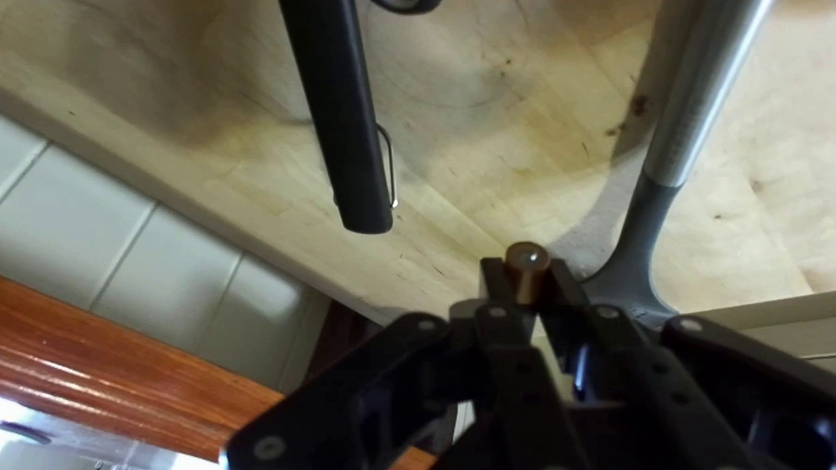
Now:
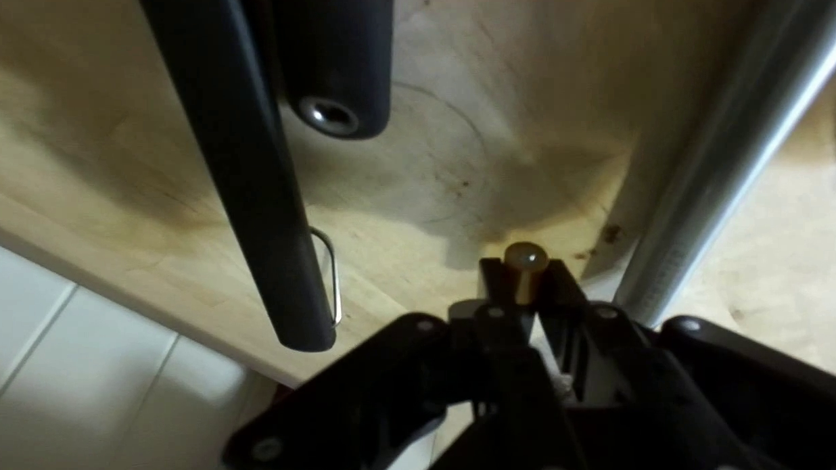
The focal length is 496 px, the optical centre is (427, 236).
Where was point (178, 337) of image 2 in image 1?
[241, 257]
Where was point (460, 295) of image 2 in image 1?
[501, 186]
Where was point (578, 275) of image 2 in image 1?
[609, 154]
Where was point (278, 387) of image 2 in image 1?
[331, 305]
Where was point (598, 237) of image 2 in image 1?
[627, 110]
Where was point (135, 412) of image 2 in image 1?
[207, 322]
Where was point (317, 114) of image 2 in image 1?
out of view
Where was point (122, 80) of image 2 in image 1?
out of view
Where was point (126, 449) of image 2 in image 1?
[202, 353]
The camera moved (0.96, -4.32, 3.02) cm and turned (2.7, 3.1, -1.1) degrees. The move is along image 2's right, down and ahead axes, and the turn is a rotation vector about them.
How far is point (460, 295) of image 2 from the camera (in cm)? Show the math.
In image 1: (501, 186)
Lens distortion: small
Without the rotation = (501, 186) rotated by (-2.7, -3.1, 1.1) degrees = (474, 211)
Parallax in y = 211 - 295 = -84 px
Pixels from centre = 211 - 236 = -25 px
Depth = (focal length × move down - pixels from centre × move ahead) / parallax = (496 × (-4.32) - (-25) × 3.02) / (-84) = (-2142.72 - (-75.5)) / (-84) = -2067.22 / (-84) = 24.6 cm
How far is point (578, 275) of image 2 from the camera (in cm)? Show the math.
In image 1: (609, 154)
Lens distortion: small
Without the rotation = (609, 154) rotated by (-2.7, -3.1, 1.1) degrees = (579, 182)
Parallax in y = 182 - 275 = -93 px
Pixels from centre = 182 - 236 = -54 px
Depth = (focal length × move down - pixels from centre × move ahead) / parallax = (496 × (-4.32) - (-54) × 3.02) / (-93) = (-2142.72 - (-163.08)) / (-93) = -1979.64 / (-93) = 21.3 cm
